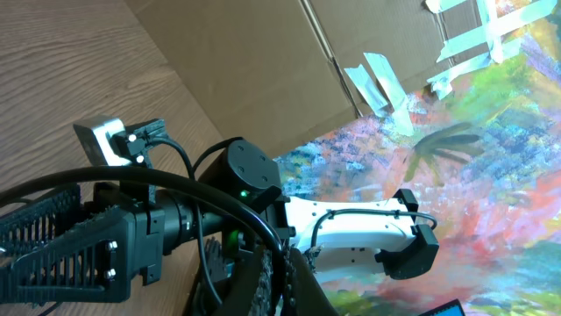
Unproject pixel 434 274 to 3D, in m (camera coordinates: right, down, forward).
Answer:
(0.741, 0.560, 1.368)

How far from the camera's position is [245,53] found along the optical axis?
841 millimetres

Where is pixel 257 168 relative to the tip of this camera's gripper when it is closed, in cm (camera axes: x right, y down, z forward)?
(-2.3, -2.4, 18.4)

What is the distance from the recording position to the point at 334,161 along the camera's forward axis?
3.431 ft

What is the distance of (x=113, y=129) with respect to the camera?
0.218 m

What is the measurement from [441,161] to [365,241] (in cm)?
81.2

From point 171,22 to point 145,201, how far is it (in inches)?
28.63

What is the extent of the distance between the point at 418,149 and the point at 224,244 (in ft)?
2.960

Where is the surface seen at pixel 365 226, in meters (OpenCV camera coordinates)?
(0.111, 0.090, 0.379)

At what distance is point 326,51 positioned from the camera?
843 mm

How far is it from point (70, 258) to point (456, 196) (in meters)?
1.261

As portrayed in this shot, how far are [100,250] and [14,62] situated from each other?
0.411m

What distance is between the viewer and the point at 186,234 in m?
0.271

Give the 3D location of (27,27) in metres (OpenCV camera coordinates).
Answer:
(-0.420, -0.216, 0.468)

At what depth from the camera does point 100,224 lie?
192 millimetres

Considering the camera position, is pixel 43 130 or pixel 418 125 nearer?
pixel 43 130

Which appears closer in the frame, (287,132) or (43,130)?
(43,130)

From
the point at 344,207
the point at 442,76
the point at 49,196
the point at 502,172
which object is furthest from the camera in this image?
the point at 502,172

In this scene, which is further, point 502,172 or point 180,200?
point 502,172

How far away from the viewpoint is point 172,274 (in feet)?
1.730

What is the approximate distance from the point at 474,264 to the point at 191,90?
4.733 ft

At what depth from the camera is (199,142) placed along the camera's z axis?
0.812 metres

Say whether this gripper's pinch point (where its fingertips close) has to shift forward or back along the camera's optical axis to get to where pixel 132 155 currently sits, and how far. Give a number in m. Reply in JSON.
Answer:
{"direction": "forward", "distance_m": 0.130}

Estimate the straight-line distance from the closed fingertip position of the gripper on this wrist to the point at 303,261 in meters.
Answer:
0.019

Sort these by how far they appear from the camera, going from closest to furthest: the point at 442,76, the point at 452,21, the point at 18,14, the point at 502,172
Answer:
the point at 18,14 < the point at 452,21 < the point at 442,76 < the point at 502,172

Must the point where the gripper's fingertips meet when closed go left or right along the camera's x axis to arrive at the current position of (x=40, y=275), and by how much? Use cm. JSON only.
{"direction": "left", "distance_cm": 14.6}

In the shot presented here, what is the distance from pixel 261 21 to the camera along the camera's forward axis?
0.798m
